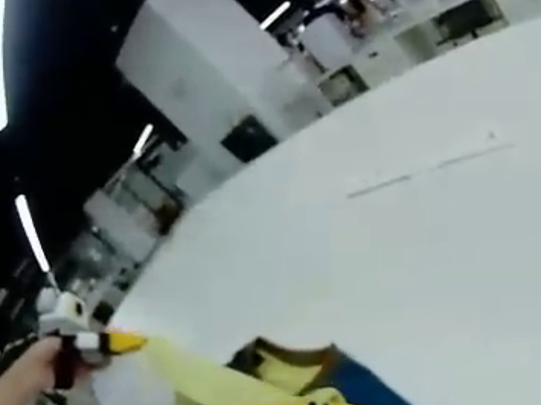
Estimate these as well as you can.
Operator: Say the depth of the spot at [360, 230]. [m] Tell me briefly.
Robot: The spot at [360, 230] lies at roughly 0.432 metres from the camera.
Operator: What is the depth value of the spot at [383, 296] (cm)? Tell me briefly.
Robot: The spot at [383, 296] appears at a camera distance of 30.5 centimetres.
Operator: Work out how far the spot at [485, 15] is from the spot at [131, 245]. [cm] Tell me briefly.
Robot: The straight-line distance between the spot at [485, 15] and the spot at [131, 245] is 759.7 centimetres.
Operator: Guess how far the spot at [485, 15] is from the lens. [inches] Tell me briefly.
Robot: The camera sees the spot at [485, 15] at a depth of 84.1 inches.
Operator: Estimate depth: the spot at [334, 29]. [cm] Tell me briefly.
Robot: From where the picture was taken, the spot at [334, 29] is about 219.6 centimetres away.
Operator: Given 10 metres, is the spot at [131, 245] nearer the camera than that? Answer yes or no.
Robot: yes
